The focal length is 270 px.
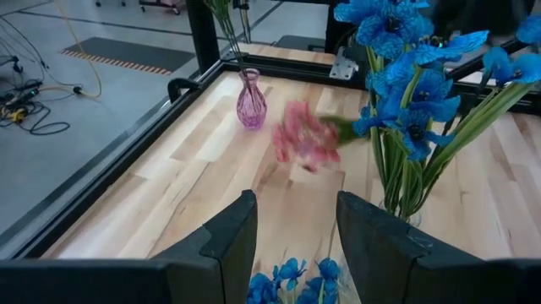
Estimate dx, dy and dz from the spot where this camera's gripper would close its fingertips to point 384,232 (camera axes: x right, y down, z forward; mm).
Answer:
(19, 1, -39)

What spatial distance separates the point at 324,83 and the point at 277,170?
308 millimetres

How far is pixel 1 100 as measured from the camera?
2273 millimetres

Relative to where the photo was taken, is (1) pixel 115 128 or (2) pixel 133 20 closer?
(1) pixel 115 128

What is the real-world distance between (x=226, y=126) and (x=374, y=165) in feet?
0.963

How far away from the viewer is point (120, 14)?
12.623 ft

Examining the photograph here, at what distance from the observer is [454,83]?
624mm

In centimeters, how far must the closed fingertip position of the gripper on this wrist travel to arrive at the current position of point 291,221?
29.5

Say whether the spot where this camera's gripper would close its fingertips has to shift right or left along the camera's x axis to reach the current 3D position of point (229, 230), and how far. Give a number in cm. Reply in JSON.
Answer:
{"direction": "left", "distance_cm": 2.2}

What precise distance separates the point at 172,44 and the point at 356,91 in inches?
117.04

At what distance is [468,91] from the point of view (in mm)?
615

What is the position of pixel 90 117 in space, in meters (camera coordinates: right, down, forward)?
(-1.404, -0.284, 2.092)

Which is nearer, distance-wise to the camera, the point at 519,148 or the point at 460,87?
the point at 519,148

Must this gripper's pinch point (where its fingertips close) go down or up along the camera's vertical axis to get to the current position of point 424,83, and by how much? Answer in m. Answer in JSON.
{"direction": "up", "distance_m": 0.054}

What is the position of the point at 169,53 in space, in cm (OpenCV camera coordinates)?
(-109.9, -107.4, 289.1)

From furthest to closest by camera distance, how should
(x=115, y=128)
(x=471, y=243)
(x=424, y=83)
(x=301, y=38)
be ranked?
(x=301, y=38)
(x=115, y=128)
(x=471, y=243)
(x=424, y=83)

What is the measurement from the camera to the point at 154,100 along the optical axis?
224.2cm

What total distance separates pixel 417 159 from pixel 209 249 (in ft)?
0.393

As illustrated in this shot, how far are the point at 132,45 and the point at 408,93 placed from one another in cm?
358.6

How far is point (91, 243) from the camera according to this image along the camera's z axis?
37.4 centimetres

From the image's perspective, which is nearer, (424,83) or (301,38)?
(424,83)

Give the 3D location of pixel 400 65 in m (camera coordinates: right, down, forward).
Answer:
(0.065, -0.046, 0.140)

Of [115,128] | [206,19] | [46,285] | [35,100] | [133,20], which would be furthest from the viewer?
[133,20]

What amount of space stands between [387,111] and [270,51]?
27.58 inches

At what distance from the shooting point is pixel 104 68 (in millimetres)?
2683

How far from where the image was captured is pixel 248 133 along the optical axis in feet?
1.783

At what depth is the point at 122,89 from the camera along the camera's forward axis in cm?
239.8
